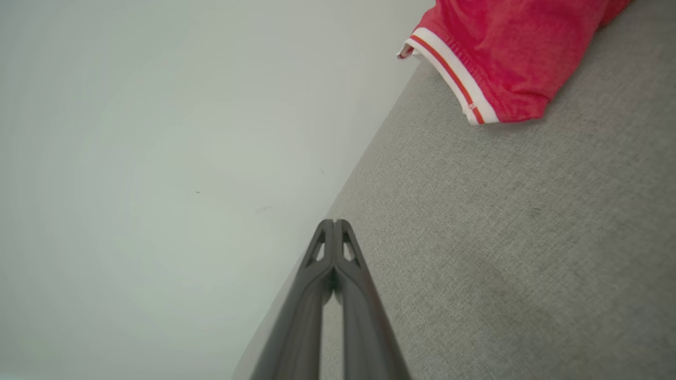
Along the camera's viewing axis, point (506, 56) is 148 mm out.
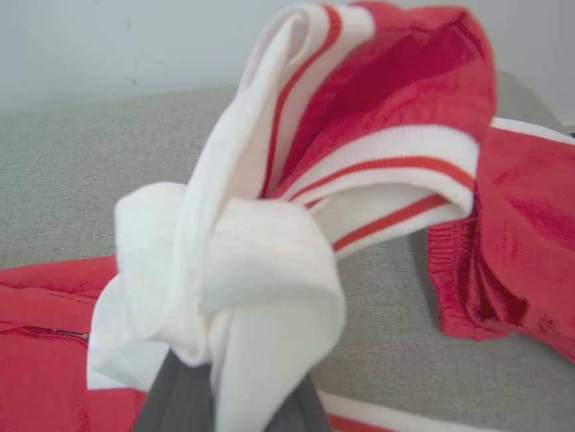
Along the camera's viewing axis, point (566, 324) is 174 mm out.
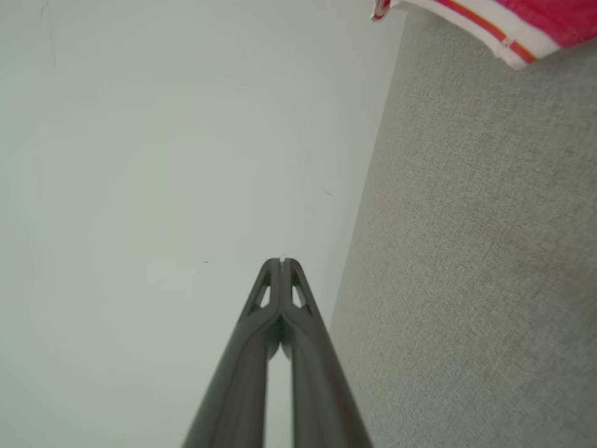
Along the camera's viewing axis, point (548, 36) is 112 mm out.
